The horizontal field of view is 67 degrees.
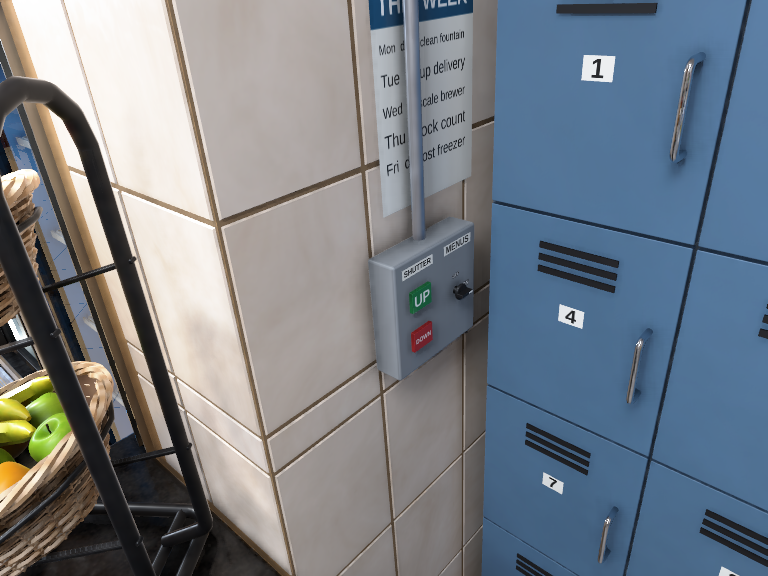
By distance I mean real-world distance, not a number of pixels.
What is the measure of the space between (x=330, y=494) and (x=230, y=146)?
0.586m

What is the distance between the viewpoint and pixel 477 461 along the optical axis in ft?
4.372

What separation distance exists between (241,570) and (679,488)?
70.5cm

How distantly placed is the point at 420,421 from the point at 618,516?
1.221 ft

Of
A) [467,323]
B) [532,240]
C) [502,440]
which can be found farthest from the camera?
[502,440]

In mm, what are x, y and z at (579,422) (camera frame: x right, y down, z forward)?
(324, 223, 962)

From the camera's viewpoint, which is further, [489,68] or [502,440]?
[502,440]

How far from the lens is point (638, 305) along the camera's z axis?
806mm

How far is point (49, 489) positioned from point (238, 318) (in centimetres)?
30.7

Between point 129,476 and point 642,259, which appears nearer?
point 642,259

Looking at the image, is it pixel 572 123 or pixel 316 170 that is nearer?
pixel 316 170

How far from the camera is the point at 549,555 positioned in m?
1.153

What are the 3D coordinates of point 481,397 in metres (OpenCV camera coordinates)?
(0.210, 0.236, 1.251)

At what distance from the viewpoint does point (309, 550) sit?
93.9 centimetres

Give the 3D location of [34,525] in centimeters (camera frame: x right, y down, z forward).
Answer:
(-42.6, 29.0, 70.8)

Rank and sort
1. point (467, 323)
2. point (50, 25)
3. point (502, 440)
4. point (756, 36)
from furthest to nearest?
point (502, 440), point (467, 323), point (50, 25), point (756, 36)

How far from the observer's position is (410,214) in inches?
34.79

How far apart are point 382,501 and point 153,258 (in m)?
0.601

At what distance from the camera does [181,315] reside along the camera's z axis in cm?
80.4

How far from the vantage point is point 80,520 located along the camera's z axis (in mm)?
779

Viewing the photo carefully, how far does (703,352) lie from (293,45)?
64.5 cm

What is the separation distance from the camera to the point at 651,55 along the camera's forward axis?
66.9 cm

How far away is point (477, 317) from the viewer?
1.134 meters
